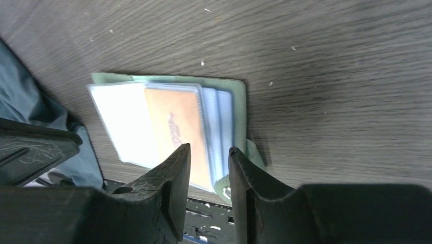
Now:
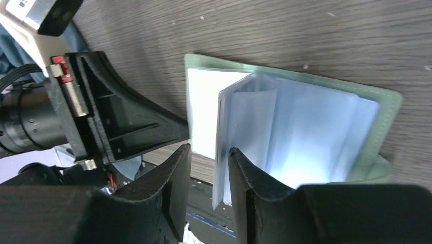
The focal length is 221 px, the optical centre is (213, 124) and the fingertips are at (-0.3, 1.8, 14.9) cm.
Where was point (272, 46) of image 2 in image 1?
[172, 48]
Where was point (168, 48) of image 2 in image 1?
[93, 65]
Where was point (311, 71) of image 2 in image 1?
[205, 67]
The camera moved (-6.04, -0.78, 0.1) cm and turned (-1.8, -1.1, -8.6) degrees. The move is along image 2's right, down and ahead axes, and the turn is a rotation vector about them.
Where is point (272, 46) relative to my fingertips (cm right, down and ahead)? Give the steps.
Match in image 1: (172, 48)
Lens distortion: small
Corrected for the turn = (172, 48) rotated by (1.8, 1.1, 8.6) degrees = (188, 35)
Parallax in x = 188 - 272 = -84 px
Pixels from centre = 188 - 213 = -25 px
Depth = (focal length × move right - pixels from centre × move ahead) / parallax = (221 × (-6.04) - (-25) × 0.1) / (-84) = (-1334.84 - (-2.5)) / (-84) = -1332.34 / (-84) = 15.9 cm
Right of the camera = (x - centre x) × depth / focal length = (272 - 213) × 15.9 / 221 = 4.2 cm
Down from the camera = (y - centre y) × depth / focal length = (46 - 124) × 15.9 / 221 = -5.6 cm
Offset = (right, down, depth) - fingertips = (4.2, -5.6, 15.9) - (-0.3, 1.8, 14.9) = (4.5, -7.4, 1.0) cm
If I closed now, would that point be between the fingertips? no
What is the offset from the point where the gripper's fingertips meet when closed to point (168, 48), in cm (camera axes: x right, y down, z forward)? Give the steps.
Match in image 1: (93, 65)
Lens distortion: small
Corrected for the turn = (93, 65) rotated by (1.8, 1.1, 8.6) degrees = (108, 41)
Parallax in x = 108 - 168 = -60 px
Pixels from centre = 108 - 213 = -105 px
Depth = (focal length × move right - pixels from centre × move ahead) / parallax = (221 × (-6.04) - (-105) × 0.1) / (-60) = (-1334.84 - (-10.5)) / (-60) = -1324.34 / (-60) = 22.1 cm
Right of the camera = (x - centre x) × depth / focal length = (168 - 213) × 22.1 / 221 = -4.5 cm
Down from the camera = (y - centre y) × depth / focal length = (48 - 124) × 22.1 / 221 = -7.6 cm
Offset = (right, down, depth) - fingertips = (-4.5, -7.6, 22.1) - (-0.3, 1.8, 14.9) = (-4.2, -9.4, 7.2) cm
If I closed now, would that point be between the fingertips? no
